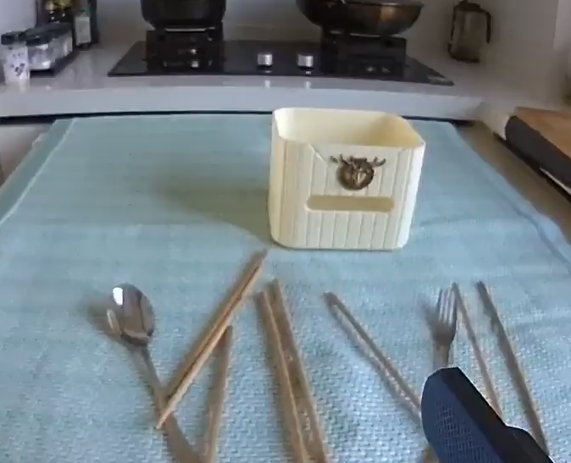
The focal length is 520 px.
Question: When you look at this picture and think about how far things are from the camera, which would you say is nearer, point (x=23, y=388) or point (x=296, y=296)?
Answer: Looks like point (x=23, y=388).

Question: How far is point (x=59, y=433) from me, looking through this camera in centimetres?
Answer: About 33.4 cm from the camera.

Question: Using depth, how far is point (x=296, y=296) from point (x=23, y=388) in centimetres?
Answer: They're about 26.7 cm apart.

Question: Work out how far point (x=359, y=128) is from the camera's viewpoint. (in centimetres)
Answer: The depth is 64.5 cm.

Question: Between point (x=384, y=186) and point (x=418, y=68), which is further from where the shot was taken?
Answer: Point (x=418, y=68), I'd say.

